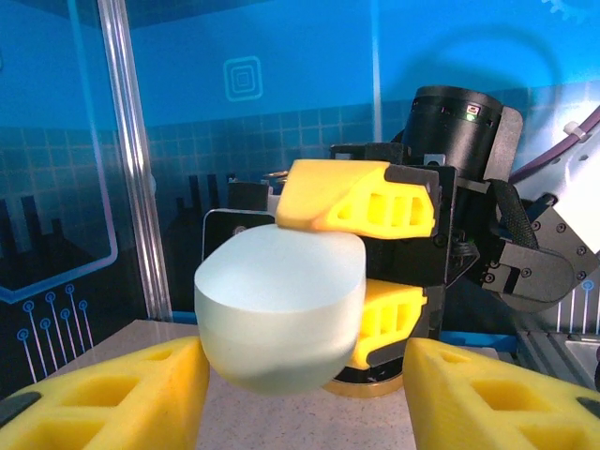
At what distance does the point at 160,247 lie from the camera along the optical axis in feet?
2.653

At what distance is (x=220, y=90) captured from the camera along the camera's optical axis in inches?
27.46

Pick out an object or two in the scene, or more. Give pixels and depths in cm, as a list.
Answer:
- raised mint charging case (281,319): 7.1 cm

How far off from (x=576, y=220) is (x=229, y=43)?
0.635 metres

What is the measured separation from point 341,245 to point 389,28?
0.605 metres

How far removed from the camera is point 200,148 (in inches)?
28.94

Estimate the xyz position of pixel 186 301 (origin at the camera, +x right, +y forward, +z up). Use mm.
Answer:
(-259, 830, -175)

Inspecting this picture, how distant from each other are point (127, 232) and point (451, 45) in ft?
2.302

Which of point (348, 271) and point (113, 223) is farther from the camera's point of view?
point (113, 223)

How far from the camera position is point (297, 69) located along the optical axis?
647 millimetres

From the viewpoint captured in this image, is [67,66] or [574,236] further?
[67,66]

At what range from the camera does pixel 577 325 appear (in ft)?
1.962

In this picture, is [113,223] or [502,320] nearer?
[502,320]

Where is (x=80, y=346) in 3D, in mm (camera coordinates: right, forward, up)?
(-399, 656, -222)

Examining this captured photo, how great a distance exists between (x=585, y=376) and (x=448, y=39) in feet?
1.734

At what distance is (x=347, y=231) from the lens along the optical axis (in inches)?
4.41

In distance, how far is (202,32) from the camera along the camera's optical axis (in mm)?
686

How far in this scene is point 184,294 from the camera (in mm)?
828
